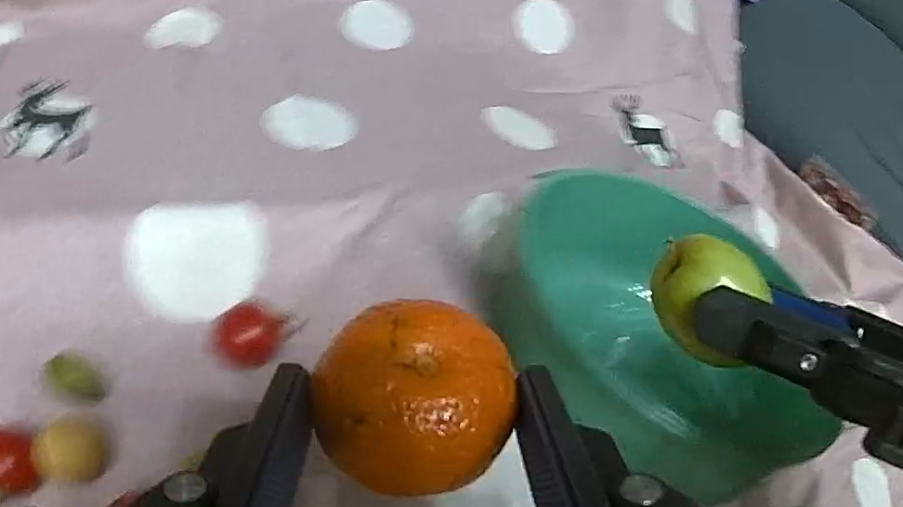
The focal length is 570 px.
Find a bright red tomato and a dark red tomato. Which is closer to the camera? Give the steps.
Bright red tomato: pixel (250, 331), depth ≈ 24.1 cm
Dark red tomato: pixel (2, 457), depth ≈ 15.5 cm
Depths: 15.5 < 24.1
Answer: dark red tomato
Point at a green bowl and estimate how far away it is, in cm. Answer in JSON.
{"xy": [740, 419], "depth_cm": 29.1}
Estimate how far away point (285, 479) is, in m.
0.09
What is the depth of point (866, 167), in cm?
59.5
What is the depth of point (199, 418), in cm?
22.1
